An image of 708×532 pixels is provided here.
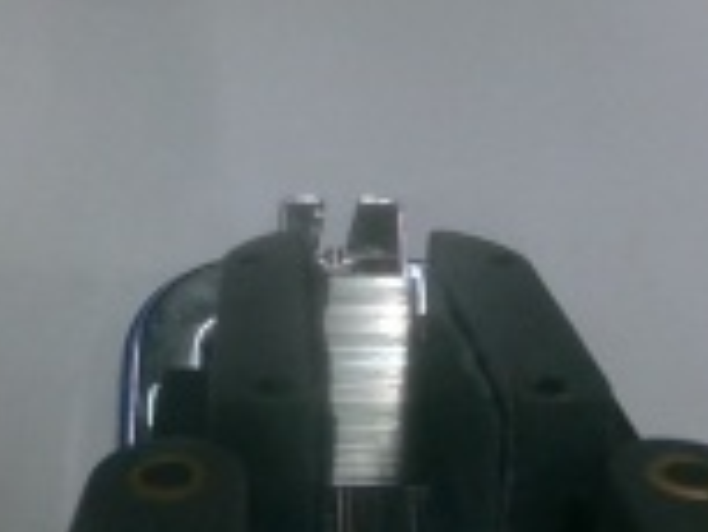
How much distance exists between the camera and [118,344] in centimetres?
15.2

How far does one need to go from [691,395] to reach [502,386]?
0.090 metres

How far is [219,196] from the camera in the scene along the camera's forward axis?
0.542 ft

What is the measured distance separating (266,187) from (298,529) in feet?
0.319

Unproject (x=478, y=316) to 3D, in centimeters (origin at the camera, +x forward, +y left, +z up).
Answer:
(8.7, -1.0, -0.4)

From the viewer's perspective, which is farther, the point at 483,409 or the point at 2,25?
the point at 2,25

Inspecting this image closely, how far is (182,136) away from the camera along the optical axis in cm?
17.0

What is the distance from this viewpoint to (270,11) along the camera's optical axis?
184 millimetres

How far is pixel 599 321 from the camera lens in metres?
0.161

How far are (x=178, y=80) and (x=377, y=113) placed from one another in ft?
0.116

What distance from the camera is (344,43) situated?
0.182 metres

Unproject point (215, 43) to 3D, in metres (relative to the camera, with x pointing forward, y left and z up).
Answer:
(0.179, 0.025, 0.040)

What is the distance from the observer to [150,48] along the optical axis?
17.8 cm

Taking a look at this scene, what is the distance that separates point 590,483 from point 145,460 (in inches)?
1.28

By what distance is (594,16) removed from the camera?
18.9cm

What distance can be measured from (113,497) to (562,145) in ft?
0.410

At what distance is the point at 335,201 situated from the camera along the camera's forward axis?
0.167 m

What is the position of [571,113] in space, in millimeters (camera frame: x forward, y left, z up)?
(179, -37, 27)

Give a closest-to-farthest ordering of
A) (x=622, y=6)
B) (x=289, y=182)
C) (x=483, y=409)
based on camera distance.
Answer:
(x=483, y=409) < (x=289, y=182) < (x=622, y=6)

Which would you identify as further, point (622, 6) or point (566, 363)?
point (622, 6)

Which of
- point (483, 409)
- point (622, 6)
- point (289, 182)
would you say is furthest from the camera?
point (622, 6)

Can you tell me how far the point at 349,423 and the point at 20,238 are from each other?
88 mm
